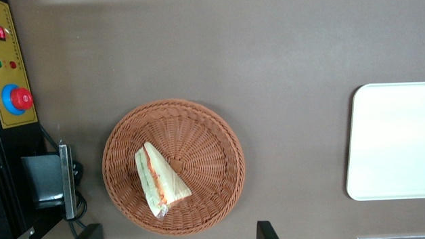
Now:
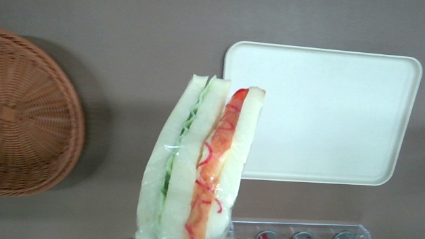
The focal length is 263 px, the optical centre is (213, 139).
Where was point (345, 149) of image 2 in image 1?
out of view
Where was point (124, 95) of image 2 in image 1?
[267, 139]
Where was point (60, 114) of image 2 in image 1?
[216, 161]
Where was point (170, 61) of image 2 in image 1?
[305, 107]
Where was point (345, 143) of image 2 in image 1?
out of view
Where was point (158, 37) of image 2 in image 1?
[296, 89]
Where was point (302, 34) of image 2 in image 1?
[418, 72]
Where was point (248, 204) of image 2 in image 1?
[374, 224]
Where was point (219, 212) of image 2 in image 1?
moved
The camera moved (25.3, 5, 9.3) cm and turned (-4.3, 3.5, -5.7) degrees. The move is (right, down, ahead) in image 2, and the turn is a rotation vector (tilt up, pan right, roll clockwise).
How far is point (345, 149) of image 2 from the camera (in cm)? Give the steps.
Match in image 1: out of view, so can't triangulate
Depth by eye: about 54.4 cm
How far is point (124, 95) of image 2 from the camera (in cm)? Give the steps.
Match in image 1: (267, 139)
Lens distortion: small
Corrected for the turn = (267, 139) rotated by (4.3, -3.5, 5.7) degrees = (251, 124)
Disparity in x = 251 - 124 = 127 px
Pixels from centre = 251 - 213 = 38 px
Depth = (focal length * move right - pixels from centre * move ahead) / disparity = (263 * 25.3 - 38 * 9.3) / 127 = (6653.9 - 353.4) / 127 = 6300.5 / 127 = 49.6 cm
